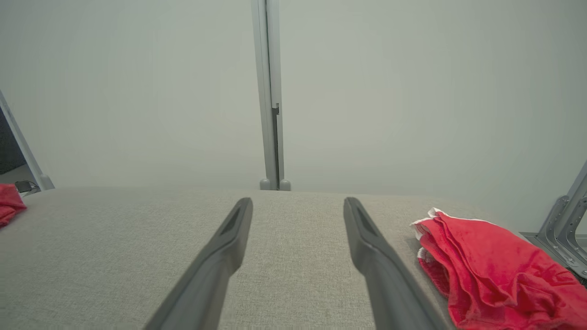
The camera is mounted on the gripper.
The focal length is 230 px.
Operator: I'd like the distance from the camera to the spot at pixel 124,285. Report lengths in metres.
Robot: About 0.264 m.
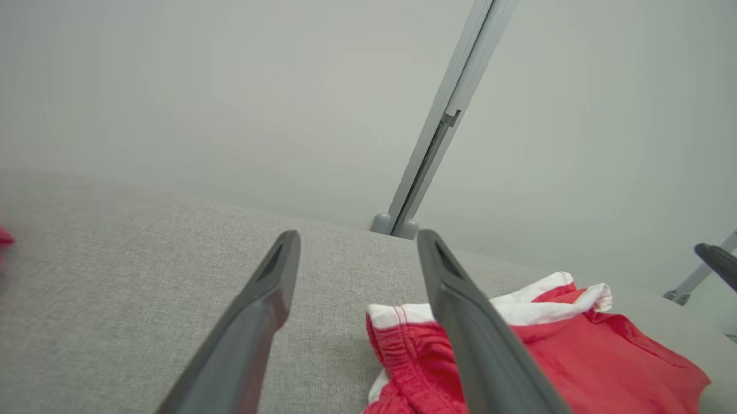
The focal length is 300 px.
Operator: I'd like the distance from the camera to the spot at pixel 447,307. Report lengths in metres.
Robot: About 0.078 m.
